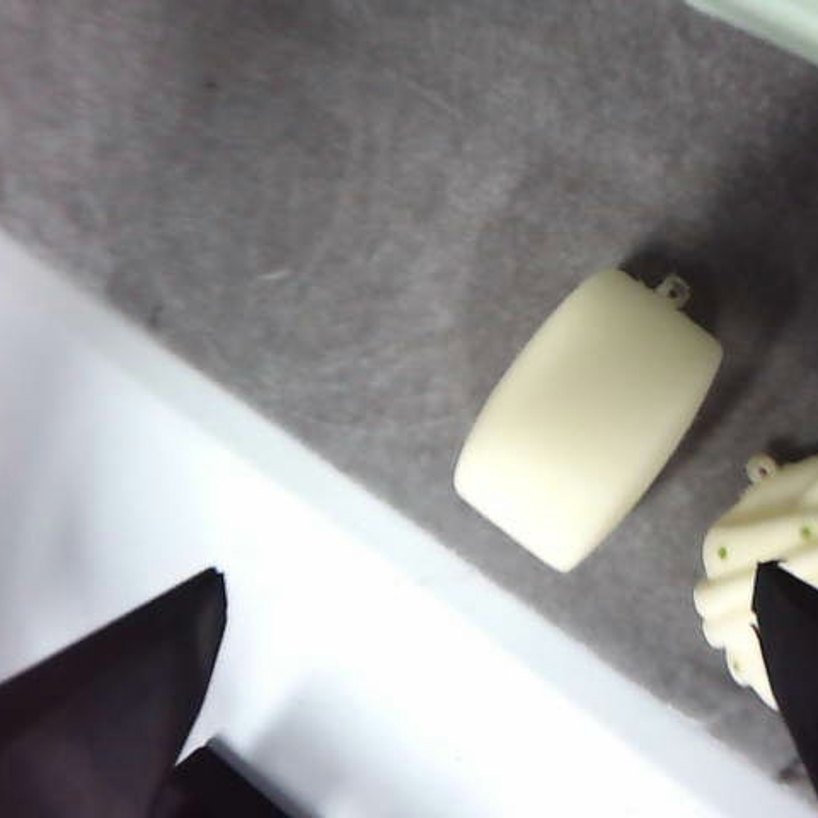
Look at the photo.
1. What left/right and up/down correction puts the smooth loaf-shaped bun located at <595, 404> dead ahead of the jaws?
Shift it 2.0cm to the right and 1.9cm up.
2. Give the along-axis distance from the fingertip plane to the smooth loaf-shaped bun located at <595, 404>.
3.5cm ahead.
